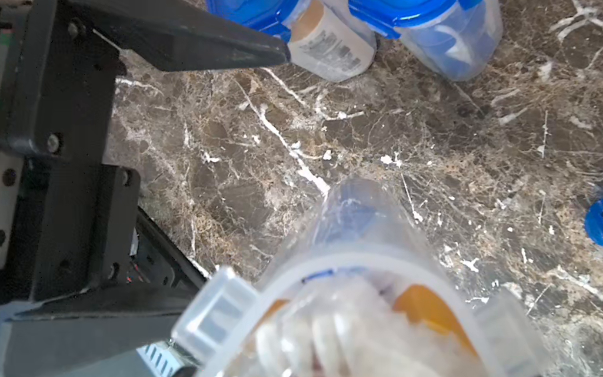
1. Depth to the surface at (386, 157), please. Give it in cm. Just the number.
35.9
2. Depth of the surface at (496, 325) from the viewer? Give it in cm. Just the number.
6.8
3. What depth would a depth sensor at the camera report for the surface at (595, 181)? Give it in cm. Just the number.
26.8
